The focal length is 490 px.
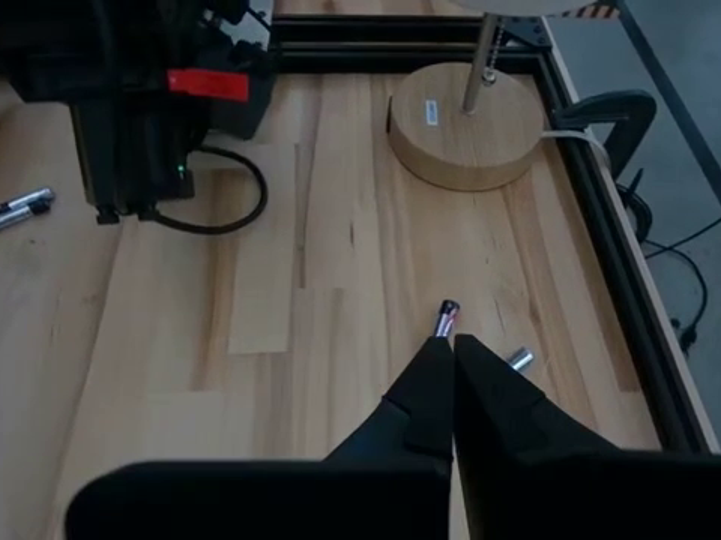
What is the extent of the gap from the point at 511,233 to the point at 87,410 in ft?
1.106

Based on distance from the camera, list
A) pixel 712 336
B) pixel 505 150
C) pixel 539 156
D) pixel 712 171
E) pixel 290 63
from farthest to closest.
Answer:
pixel 712 171 > pixel 712 336 > pixel 290 63 > pixel 539 156 > pixel 505 150

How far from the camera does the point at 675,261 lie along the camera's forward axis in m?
1.374

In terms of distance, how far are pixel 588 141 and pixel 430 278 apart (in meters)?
0.205

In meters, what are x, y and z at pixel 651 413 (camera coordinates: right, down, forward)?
(0.202, 0.100, 0.327)

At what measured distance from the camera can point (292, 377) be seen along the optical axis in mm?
341

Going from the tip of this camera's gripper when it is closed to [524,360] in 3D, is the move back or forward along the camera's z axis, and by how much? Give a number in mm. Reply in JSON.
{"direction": "forward", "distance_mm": 229}

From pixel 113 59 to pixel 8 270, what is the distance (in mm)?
224

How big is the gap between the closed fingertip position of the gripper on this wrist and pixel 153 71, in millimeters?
236

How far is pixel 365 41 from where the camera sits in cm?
52.4

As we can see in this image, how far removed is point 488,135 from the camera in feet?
1.385

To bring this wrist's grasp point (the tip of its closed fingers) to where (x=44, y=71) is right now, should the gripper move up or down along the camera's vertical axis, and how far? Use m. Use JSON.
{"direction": "up", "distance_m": 0.120}

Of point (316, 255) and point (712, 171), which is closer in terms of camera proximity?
point (316, 255)

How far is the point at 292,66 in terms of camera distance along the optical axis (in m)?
0.505

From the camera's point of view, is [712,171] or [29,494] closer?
[29,494]

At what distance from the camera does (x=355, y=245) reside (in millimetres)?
399

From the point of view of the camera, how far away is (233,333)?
35.8 centimetres

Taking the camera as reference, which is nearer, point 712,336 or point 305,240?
point 305,240

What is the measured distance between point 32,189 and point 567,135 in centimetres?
46.9

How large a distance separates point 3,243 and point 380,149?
1.036 ft

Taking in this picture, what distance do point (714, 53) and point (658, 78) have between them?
35.3 centimetres

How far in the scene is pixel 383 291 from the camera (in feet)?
1.238

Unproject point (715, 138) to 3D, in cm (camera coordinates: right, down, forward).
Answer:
(126.0, -46.7, 165.3)

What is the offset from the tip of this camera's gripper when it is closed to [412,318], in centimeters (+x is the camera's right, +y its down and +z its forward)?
(2.1, 1.7, 25.7)

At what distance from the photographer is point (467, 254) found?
39.6cm

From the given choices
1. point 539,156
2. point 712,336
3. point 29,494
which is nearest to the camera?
point 29,494

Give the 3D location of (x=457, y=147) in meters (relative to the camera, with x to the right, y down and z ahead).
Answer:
(0.083, -0.104, 0.414)
